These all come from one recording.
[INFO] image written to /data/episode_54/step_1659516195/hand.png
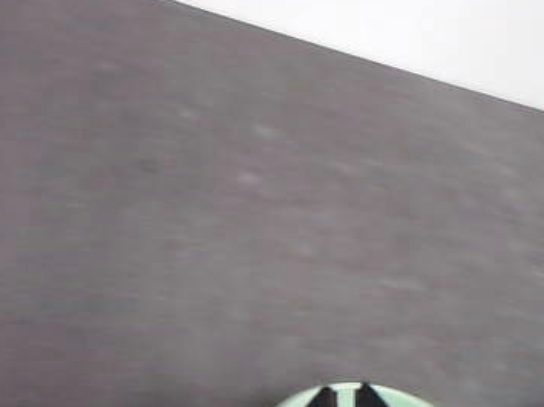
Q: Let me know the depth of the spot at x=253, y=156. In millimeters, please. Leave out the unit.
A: 567
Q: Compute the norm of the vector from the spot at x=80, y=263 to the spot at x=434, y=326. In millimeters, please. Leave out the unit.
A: 238
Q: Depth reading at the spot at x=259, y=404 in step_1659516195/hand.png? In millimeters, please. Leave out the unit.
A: 386
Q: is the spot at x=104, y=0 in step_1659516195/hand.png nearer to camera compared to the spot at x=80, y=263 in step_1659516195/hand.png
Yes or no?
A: no
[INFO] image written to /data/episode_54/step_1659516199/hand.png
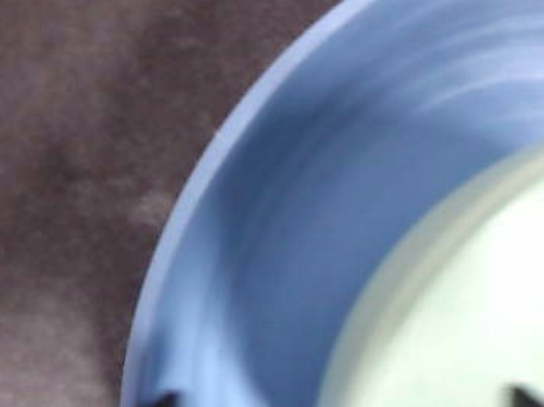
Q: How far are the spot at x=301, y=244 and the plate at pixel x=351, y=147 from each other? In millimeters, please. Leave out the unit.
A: 23
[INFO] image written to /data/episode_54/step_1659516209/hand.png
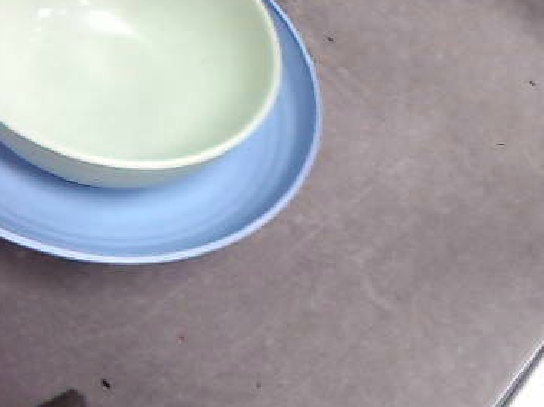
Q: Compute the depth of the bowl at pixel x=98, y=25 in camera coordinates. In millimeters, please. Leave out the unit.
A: 405
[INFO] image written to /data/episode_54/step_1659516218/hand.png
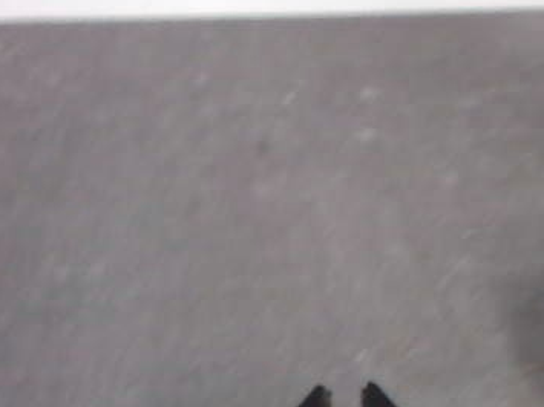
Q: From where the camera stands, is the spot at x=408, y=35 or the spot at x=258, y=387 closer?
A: spot at x=258, y=387
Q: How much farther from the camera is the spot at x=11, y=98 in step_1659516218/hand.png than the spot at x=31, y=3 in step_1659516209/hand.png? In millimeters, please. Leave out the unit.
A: 169
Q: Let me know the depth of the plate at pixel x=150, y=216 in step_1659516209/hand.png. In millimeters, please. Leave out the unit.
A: 375
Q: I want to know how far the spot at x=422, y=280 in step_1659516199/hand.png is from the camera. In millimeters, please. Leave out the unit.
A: 93
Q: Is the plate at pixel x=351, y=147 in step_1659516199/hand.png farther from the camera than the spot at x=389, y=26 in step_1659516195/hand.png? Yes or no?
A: no
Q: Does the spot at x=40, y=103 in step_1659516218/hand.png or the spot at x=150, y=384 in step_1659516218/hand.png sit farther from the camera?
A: spot at x=40, y=103 in step_1659516218/hand.png
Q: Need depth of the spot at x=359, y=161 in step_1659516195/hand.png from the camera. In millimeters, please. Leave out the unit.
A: 615
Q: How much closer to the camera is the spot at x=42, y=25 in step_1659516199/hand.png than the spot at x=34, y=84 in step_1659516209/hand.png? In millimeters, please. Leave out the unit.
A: 241
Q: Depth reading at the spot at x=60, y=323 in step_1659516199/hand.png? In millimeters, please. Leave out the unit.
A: 149
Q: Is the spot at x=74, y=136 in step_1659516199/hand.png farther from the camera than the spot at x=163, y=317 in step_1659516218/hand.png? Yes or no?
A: no
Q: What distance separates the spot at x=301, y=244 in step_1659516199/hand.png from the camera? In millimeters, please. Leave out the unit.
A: 146
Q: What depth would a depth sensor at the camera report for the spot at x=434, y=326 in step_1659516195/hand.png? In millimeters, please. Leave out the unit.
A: 479
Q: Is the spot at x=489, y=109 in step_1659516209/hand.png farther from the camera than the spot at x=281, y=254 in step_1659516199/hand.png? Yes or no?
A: yes
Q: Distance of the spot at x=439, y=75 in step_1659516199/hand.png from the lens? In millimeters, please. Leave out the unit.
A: 146
